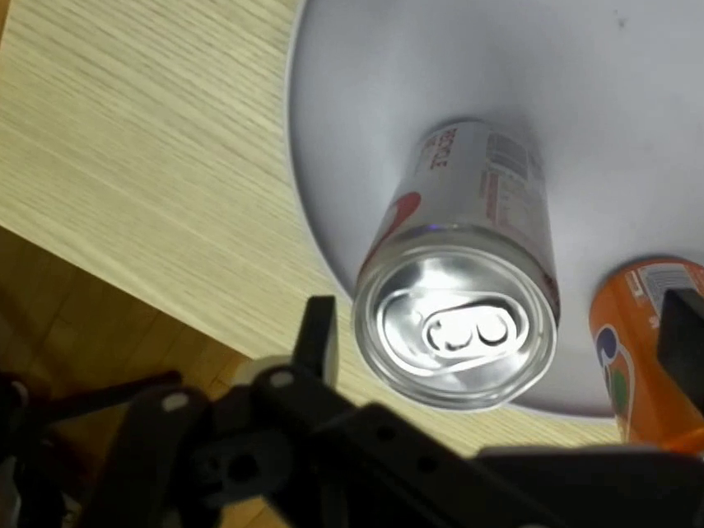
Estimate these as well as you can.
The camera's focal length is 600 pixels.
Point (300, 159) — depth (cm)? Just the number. 24.3
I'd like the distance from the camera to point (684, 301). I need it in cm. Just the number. 14.2
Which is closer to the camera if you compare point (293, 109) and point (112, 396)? point (293, 109)
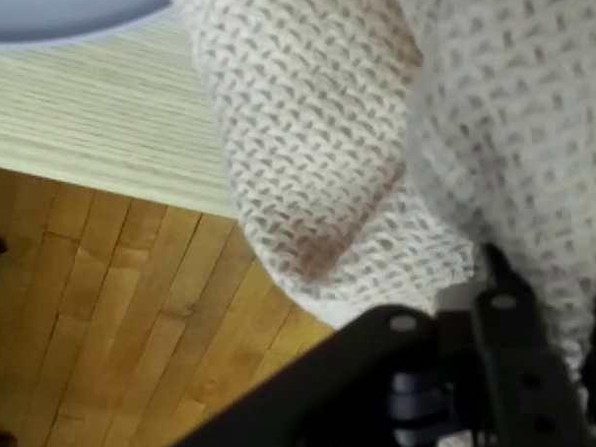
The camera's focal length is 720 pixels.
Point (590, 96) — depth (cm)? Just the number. 12.7
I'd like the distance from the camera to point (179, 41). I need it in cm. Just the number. 26.6
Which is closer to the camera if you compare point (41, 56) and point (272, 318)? point (41, 56)
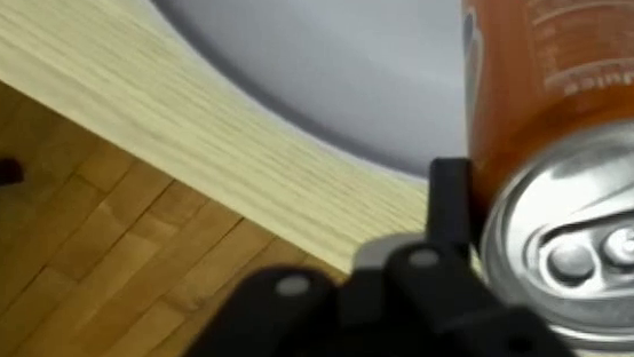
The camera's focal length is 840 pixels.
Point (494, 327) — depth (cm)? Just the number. 9.6
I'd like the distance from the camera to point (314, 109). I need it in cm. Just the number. 27.7
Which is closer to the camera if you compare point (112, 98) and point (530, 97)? point (530, 97)
